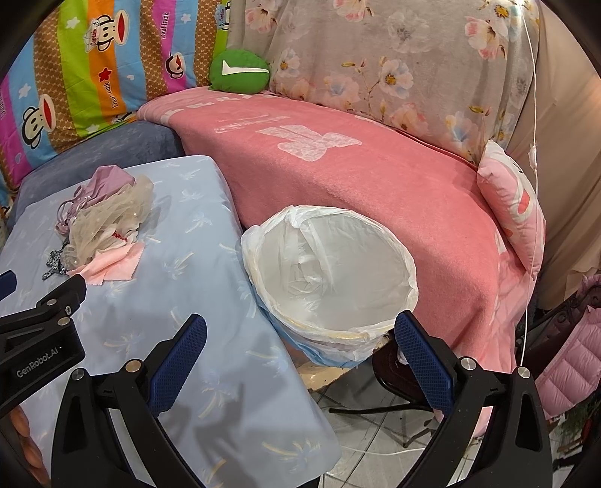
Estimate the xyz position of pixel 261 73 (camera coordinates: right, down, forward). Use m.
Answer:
(-0.232, -1.011, 1.015)

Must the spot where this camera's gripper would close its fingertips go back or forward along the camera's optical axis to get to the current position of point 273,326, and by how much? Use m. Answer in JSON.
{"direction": "forward", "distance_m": 0.126}

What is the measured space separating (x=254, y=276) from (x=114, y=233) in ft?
0.74

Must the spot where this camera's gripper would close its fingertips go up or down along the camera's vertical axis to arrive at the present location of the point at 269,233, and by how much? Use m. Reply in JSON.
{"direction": "up", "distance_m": 0.064}

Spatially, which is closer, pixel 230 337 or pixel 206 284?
pixel 230 337

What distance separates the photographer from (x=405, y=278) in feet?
1.10

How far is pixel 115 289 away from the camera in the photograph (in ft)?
0.77

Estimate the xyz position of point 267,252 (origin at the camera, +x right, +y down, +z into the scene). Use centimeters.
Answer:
(-5.4, 0.1, 36.1)

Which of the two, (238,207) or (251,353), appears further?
(238,207)

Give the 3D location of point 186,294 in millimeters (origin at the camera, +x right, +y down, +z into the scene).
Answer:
(-143, 52, 258)

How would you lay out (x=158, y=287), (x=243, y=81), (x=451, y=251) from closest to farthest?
1. (x=158, y=287)
2. (x=451, y=251)
3. (x=243, y=81)

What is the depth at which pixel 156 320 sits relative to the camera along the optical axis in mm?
225

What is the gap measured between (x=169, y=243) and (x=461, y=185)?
754 millimetres

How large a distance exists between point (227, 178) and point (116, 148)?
1.624 feet

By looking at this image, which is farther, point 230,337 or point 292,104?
point 292,104

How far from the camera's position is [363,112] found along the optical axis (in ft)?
3.00

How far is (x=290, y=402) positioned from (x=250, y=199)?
0.48 meters

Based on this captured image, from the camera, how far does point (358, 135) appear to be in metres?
0.69

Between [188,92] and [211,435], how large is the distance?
1.35 metres

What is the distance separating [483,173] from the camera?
441mm

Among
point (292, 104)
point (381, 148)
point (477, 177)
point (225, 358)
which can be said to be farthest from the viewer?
point (292, 104)

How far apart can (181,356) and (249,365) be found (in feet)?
0.51

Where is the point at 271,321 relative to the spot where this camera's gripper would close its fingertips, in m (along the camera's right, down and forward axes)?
(-0.036, 0.043, 0.127)

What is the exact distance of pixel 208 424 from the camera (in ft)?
0.53

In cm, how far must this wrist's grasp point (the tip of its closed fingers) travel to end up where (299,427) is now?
14.1

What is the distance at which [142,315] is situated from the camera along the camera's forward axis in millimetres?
224

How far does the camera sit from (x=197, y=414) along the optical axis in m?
0.17
